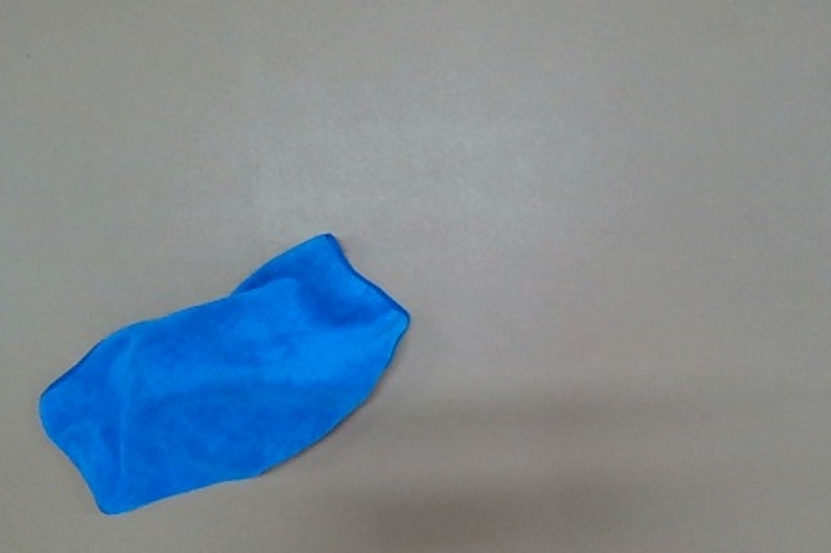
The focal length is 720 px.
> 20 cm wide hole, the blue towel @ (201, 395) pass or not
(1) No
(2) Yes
(2) Yes
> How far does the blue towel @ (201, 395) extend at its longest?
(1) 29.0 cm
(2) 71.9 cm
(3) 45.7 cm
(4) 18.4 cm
(1) 29.0 cm
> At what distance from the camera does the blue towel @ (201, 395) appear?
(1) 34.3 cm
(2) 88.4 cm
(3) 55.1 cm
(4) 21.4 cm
(3) 55.1 cm
